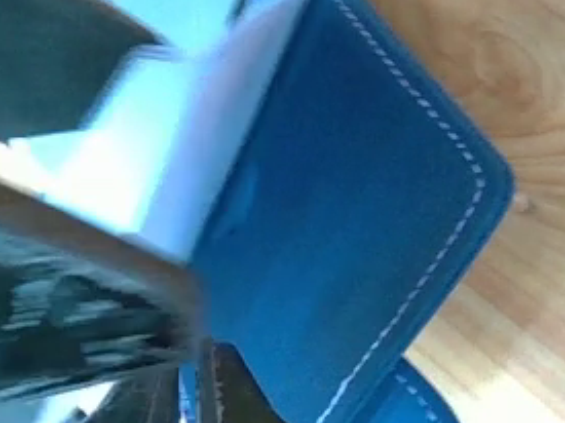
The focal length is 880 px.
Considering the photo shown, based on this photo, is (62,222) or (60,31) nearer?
(62,222)

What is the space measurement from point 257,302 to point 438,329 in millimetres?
40

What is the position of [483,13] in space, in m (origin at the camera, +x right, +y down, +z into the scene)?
(0.036, -0.036, 0.166)

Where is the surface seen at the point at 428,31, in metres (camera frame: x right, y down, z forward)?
(0.027, -0.034, 0.174)

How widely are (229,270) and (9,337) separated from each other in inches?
4.36

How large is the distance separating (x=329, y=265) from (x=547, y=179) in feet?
0.154

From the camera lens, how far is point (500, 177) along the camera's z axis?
16.9 centimetres

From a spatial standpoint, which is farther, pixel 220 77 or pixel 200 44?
pixel 200 44

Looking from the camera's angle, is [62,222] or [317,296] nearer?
[62,222]

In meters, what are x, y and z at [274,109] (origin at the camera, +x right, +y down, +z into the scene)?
(-0.002, -0.021, 0.189)

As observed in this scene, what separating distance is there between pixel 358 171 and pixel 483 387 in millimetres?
51

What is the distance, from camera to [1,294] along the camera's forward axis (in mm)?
89

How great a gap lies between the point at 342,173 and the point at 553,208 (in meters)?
0.041

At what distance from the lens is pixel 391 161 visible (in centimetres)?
17.7

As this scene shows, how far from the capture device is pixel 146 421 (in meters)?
0.101

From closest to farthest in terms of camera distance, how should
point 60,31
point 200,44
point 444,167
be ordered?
point 60,31, point 444,167, point 200,44

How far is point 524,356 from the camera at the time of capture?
0.580ft

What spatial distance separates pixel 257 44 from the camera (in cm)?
17.9

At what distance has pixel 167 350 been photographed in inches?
3.96

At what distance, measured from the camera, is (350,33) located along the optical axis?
0.178 metres

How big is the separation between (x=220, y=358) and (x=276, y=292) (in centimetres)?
6.8

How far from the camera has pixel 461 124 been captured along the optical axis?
0.560 feet

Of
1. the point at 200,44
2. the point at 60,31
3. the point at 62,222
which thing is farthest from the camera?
the point at 200,44
